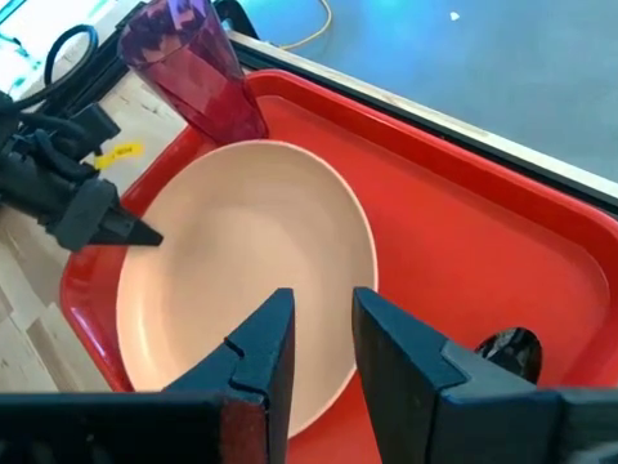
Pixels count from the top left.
Query: To centre the cup in the next shot, should the wrist yaw left or right?
Result: Left
Query: Suppose a hand presses on the camera-view right side of the cup and shoves it sideways; will the cup go away from the gripper or toward the gripper?
Result: Away from the gripper
